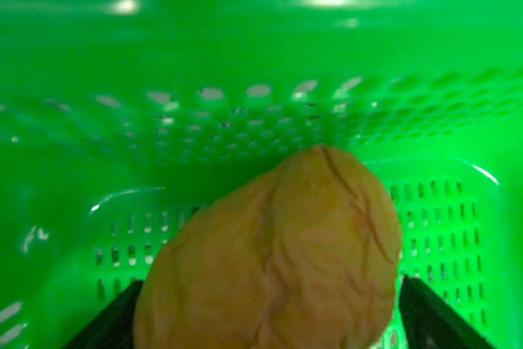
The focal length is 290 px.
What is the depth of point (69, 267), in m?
0.111
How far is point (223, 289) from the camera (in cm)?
7.3
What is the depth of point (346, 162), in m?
0.089
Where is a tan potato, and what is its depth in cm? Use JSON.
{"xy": [267, 297], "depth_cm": 7.1}
